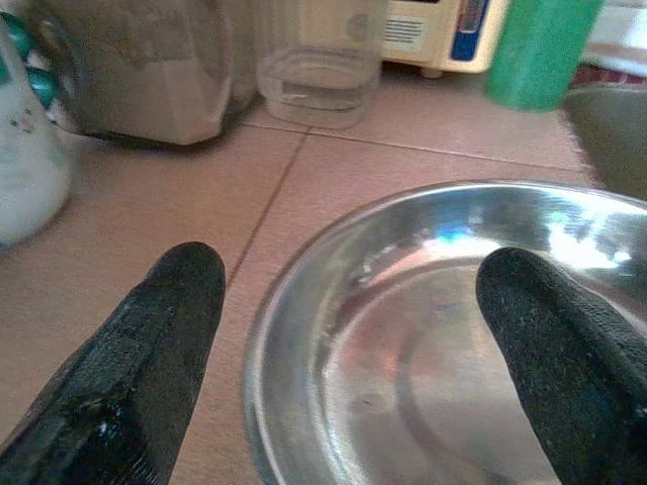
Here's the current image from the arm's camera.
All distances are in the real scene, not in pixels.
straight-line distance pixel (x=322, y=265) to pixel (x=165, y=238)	8.9cm
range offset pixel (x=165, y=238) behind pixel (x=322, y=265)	3.7cm
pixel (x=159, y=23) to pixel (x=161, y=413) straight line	19.4cm
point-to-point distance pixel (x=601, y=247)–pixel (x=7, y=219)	26.0cm
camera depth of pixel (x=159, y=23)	19.5cm
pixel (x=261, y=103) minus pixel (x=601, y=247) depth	12.7cm
